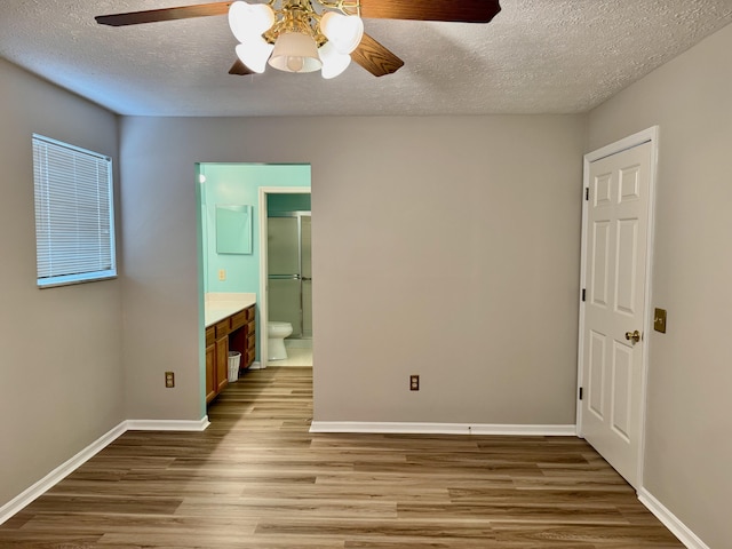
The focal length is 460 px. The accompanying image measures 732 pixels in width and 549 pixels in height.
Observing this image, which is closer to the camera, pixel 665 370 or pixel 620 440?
pixel 665 370

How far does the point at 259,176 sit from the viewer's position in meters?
5.09

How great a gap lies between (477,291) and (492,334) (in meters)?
0.35

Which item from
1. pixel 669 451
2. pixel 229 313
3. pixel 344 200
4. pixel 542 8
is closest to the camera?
pixel 542 8

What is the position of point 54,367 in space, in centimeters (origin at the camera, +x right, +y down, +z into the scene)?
(-187, 56, 276)

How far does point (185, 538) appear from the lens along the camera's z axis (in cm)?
228

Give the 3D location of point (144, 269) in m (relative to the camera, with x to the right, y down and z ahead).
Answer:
(-1.68, -0.04, 3.48)

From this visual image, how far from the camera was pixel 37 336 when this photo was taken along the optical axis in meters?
2.62

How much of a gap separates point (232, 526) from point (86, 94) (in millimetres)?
2725

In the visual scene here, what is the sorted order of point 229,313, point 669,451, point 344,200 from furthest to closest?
1. point 229,313
2. point 344,200
3. point 669,451

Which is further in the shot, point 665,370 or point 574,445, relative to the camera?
point 574,445

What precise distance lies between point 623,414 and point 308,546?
200 cm

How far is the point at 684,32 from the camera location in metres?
2.04

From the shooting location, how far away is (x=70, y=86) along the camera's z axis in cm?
276

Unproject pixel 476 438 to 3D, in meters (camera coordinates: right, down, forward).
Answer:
(0.83, 1.23, 3.43)

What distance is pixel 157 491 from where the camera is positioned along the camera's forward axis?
270 centimetres

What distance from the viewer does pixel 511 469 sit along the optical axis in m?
2.96

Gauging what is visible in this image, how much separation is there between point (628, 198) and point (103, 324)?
356 cm

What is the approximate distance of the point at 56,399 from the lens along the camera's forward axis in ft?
9.12

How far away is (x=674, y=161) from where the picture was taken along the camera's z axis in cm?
234

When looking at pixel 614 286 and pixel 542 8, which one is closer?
pixel 542 8

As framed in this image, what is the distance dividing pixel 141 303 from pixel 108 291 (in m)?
0.26

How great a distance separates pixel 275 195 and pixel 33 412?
4.22m
